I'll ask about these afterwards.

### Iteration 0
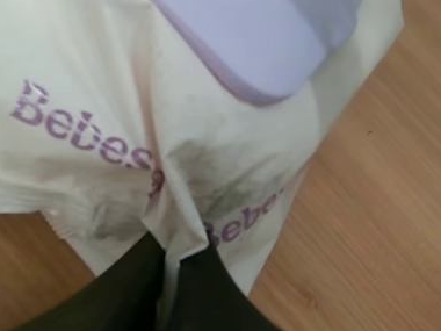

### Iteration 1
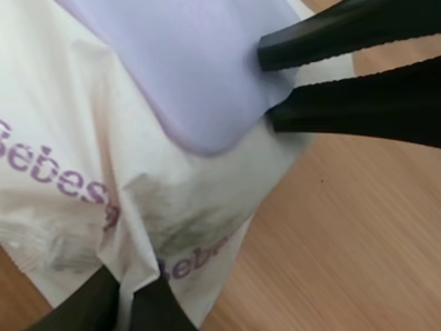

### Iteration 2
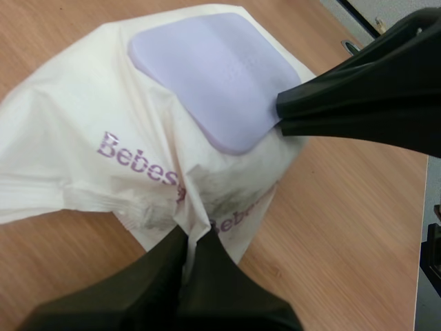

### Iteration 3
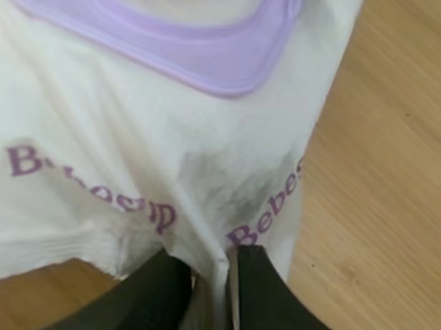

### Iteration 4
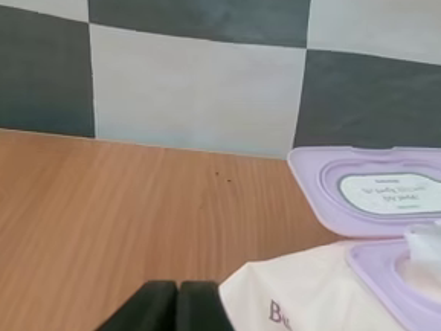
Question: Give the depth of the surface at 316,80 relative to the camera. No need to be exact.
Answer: 43 cm

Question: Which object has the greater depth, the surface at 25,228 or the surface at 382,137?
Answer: The surface at 382,137

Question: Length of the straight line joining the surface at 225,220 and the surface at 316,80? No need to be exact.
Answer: 12 cm

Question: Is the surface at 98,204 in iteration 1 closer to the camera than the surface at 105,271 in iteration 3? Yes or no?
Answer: Yes

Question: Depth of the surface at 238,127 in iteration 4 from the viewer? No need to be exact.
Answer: 45 cm

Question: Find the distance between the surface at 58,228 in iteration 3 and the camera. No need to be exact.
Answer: 14 cm

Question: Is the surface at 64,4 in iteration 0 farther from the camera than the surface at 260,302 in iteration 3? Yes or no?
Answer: Yes

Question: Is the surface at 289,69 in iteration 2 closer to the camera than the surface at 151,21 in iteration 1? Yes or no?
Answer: No

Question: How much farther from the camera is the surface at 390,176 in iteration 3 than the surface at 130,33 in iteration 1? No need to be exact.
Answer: 11 cm

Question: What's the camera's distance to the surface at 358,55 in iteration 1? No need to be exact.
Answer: 40 cm

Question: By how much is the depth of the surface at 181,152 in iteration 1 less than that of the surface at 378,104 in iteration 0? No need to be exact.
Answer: 16 cm

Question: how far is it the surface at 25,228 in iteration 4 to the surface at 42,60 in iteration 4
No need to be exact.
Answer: 14 cm

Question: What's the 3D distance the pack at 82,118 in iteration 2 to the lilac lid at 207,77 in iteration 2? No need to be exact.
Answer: 6 cm

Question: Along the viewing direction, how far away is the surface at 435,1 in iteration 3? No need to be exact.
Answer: 33 cm

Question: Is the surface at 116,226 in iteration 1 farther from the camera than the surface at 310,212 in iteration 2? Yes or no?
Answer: No

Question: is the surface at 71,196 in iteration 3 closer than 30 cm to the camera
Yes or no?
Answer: Yes

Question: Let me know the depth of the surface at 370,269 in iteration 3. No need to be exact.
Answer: 20 cm

